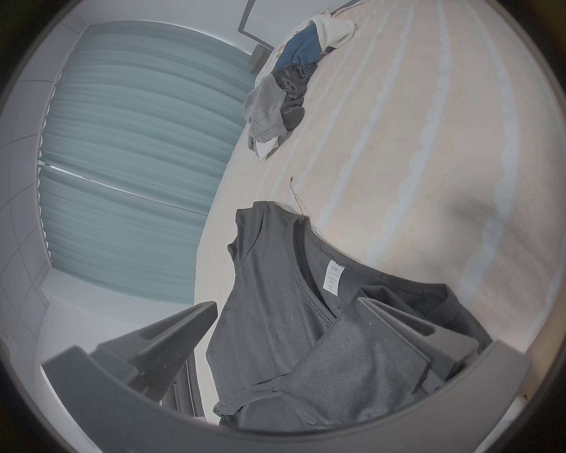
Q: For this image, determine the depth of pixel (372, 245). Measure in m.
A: The depth is 0.125 m.
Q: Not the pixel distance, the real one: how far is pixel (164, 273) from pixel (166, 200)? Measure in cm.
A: Roughly 108.5 cm in a straight line.
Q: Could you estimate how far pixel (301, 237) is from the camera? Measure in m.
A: Its depth is about 0.200 m.
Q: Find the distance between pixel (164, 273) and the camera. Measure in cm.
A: Close to 171.6 cm.
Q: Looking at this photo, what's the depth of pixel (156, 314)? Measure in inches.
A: Close to 65.5 in.
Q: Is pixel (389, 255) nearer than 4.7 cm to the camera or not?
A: no
